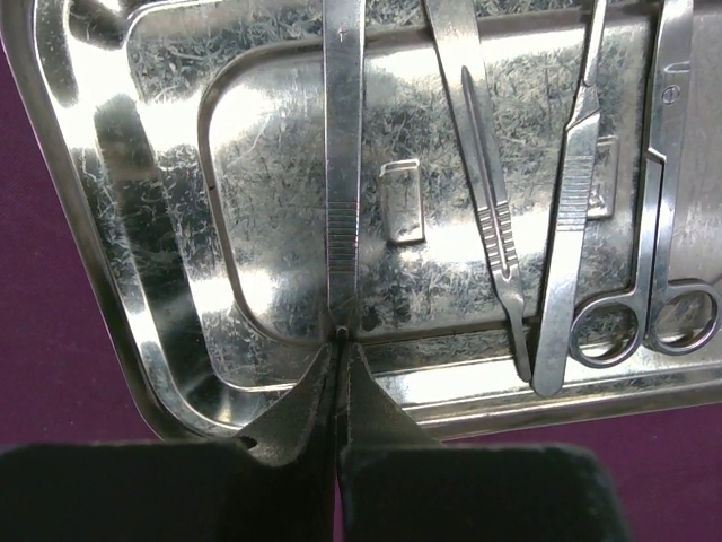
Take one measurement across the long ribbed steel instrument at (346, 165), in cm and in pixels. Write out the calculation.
Actual size ≈ 1.0 cm
Edges: (325, 165), (360, 165)
Size in the image = 360 − 325 = 35 px
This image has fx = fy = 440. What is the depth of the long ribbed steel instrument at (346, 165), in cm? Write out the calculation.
Depth = focal length × actual size ÷ size in the image = 440 × 1.0 ÷ 35 = 12.6 cm
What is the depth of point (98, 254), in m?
0.131
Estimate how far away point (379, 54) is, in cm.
11.8
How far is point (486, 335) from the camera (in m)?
0.149
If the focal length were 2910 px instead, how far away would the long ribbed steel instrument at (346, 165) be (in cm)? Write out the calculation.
Depth = focal length × actual size ÷ size in the image = 2910 × 1.0 ÷ 35 = 83.1 cm
